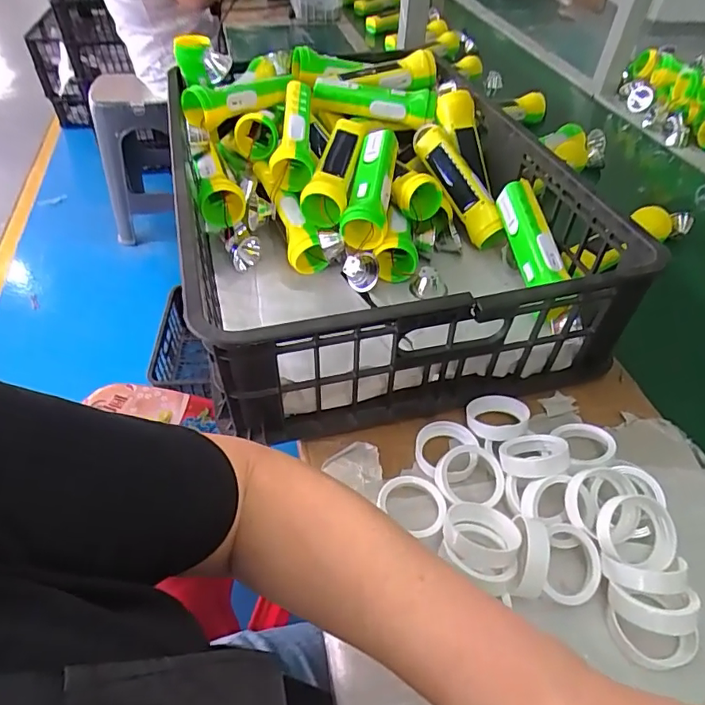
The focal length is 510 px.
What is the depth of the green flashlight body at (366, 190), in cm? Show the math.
Edges: (376, 130), (359, 251)
True size: about 13.6 cm
Size in pixels = sqrt((376 - 359)^2 + (251 - 130)^2) = 122 px
Distance from the camera = focal length * true size / size in pixels = 510 * 13.6 / 122 = 56.9 cm
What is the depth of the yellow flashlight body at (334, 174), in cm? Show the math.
Edges: (360, 122), (313, 226)
True size: about 13.1 cm
Size in pixels = sqrt((360 - 313)^2 + (226 - 122)^2) = 114 px
Distance from the camera = focal length * true size / size in pixels = 510 * 13.1 / 114 = 58.6 cm
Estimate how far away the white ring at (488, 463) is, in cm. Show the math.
Edges: (434, 476), (504, 476)
True size: about 5.6 cm
Size in pixels = 504 - 434 = 70 px
Distance from the camera = focal length * true size / size in pixels = 510 * 5.6 / 70 = 40.8 cm
